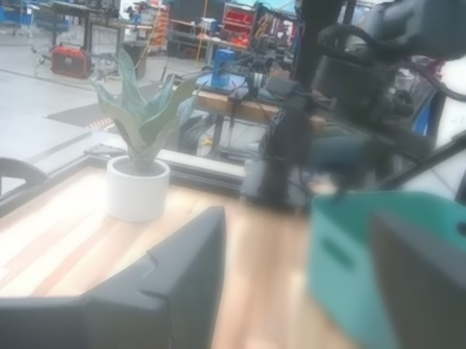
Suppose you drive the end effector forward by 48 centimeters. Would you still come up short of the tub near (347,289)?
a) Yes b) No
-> b
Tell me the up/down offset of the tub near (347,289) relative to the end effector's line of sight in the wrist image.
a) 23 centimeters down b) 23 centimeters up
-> a
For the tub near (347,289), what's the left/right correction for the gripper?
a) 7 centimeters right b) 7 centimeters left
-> a
